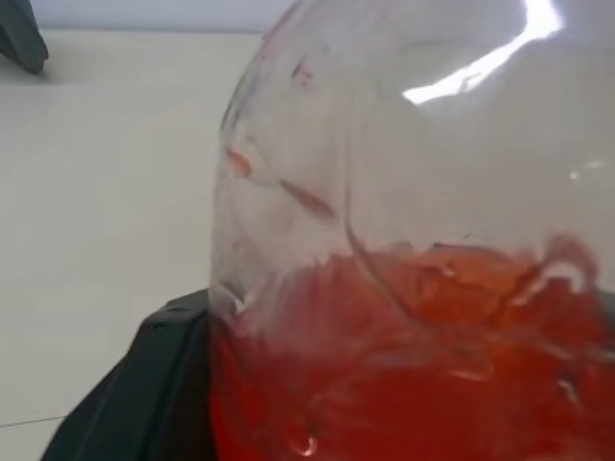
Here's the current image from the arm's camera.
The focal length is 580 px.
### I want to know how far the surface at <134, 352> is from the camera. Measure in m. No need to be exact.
Approx. 0.07 metres.

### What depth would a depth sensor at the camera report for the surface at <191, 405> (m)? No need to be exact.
Approx. 0.07 metres.

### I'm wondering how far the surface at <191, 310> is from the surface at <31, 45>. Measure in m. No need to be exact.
Approx. 0.33 metres.

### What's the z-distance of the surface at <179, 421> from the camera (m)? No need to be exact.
Approx. 0.06 metres.

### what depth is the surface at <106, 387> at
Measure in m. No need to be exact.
Approx. 0.07 metres.

